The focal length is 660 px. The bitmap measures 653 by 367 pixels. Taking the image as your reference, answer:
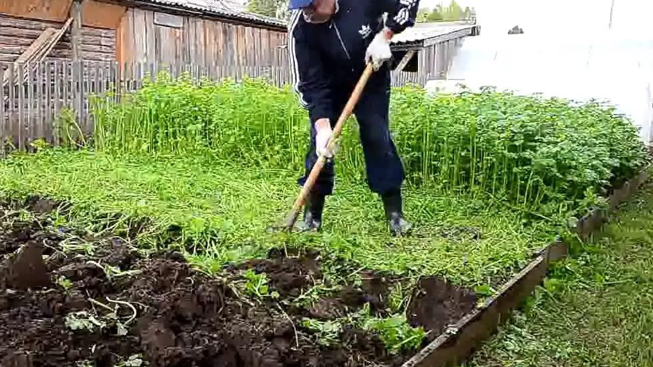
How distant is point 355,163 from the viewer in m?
6.00

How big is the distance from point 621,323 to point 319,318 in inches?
60.0

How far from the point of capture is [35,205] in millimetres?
4676

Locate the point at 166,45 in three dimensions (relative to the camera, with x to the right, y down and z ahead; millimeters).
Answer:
(-3483, -2997, 14321)

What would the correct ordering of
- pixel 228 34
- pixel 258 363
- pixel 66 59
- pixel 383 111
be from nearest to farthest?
1. pixel 258 363
2. pixel 383 111
3. pixel 66 59
4. pixel 228 34

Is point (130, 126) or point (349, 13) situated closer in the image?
point (349, 13)

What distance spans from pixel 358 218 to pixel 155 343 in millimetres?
2449

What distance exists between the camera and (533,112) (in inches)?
219

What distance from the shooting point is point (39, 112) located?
7.88m

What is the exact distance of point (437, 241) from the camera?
4003 mm

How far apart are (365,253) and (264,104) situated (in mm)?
3485

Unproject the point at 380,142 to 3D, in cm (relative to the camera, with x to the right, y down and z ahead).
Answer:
(35, -27, 428)

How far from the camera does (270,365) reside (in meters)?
2.24

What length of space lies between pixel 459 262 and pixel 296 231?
1027 mm

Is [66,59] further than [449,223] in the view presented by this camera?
Yes

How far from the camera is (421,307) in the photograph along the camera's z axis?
295 cm

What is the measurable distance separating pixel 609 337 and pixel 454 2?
6420cm

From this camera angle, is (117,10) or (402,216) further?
(117,10)

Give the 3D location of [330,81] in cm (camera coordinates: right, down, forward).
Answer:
(2, -67, 429)

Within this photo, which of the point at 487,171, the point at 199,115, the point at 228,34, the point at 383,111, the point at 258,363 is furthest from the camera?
the point at 228,34

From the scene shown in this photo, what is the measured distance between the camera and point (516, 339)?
3.00 meters

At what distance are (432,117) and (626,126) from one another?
9.06 feet

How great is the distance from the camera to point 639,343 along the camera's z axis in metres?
2.93
